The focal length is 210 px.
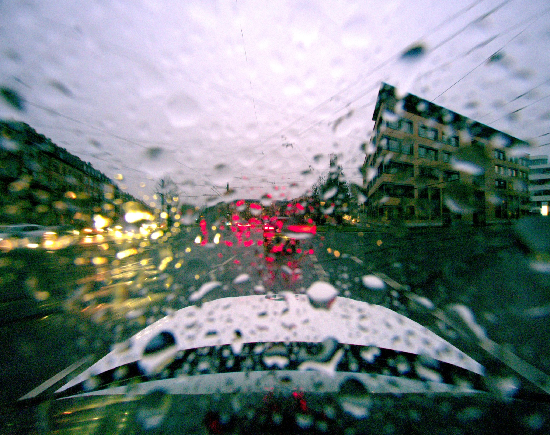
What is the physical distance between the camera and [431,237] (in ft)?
47.9

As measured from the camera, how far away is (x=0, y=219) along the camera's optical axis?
96.4ft

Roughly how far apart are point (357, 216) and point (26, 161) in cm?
6985

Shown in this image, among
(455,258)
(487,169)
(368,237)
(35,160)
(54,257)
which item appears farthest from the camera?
(487,169)

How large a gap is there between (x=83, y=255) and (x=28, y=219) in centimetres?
4198

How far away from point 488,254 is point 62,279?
14.2 m

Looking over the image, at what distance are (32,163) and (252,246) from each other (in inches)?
1970

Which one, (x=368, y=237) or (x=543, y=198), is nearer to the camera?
(x=368, y=237)

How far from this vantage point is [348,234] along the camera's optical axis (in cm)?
1811

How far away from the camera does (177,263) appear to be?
27.4 meters

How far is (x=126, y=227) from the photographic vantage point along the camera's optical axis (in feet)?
109

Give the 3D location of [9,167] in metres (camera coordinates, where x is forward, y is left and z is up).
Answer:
(30.67, 40.21, 7.14)

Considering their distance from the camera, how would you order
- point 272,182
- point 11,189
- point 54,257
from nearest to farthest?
point 54,257 < point 272,182 < point 11,189

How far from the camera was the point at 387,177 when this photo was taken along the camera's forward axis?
101ft

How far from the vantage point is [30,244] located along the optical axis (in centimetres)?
1310

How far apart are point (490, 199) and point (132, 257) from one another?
6571 cm

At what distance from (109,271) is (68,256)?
5017 millimetres

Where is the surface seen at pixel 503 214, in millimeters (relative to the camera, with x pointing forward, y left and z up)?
(49108, -53653, 436)

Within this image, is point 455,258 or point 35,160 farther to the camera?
point 35,160

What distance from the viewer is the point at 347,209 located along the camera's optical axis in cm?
3787

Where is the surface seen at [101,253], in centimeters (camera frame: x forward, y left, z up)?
(986, 850, -176)

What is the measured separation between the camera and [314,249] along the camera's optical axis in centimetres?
933
